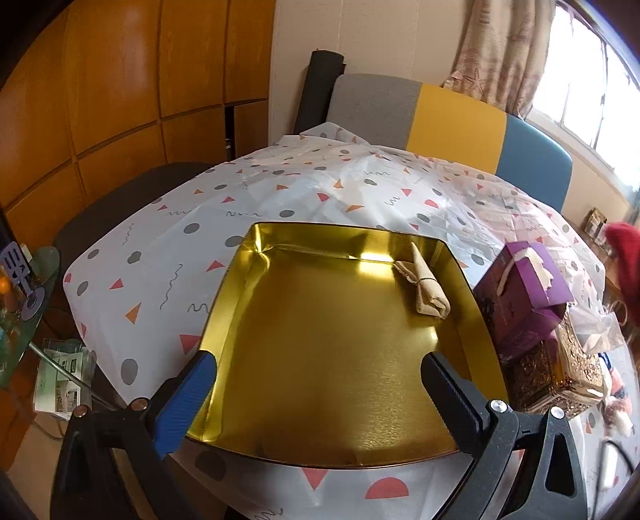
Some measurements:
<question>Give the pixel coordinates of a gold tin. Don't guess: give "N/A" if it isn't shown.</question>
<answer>column 320, row 352</answer>
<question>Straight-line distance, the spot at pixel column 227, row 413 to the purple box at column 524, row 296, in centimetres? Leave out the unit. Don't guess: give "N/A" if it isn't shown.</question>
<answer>29.6</answer>
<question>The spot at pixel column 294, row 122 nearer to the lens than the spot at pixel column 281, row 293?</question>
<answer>No</answer>
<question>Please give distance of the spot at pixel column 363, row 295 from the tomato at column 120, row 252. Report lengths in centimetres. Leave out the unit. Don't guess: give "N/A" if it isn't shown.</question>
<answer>N/A</answer>
